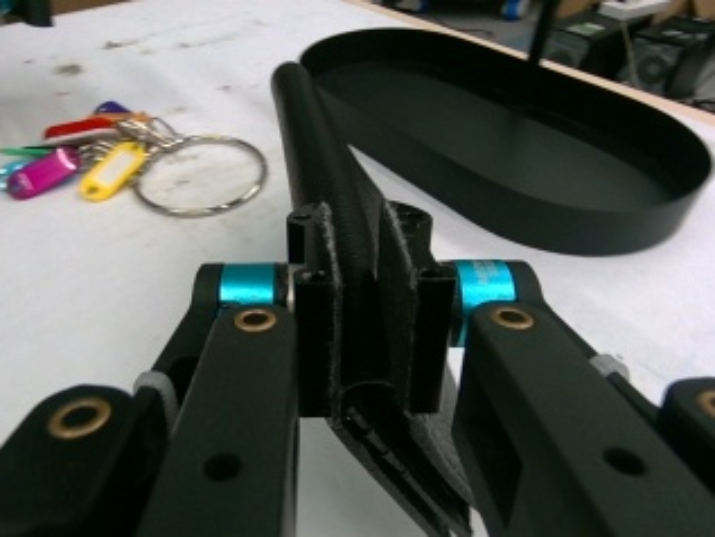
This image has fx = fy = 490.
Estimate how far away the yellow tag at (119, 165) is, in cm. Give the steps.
Actual size ≈ 4.6 cm
Edge pixels: (85, 198), (139, 147)
Apparent size = √((139 − 85)² + (198 − 147)²) = 74 px
Distance from the camera = focal length × actual size / apparent size = 490 × 4.6 / 74 = 30.5 cm
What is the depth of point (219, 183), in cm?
30.6
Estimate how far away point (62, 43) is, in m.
0.500
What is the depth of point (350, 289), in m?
0.111
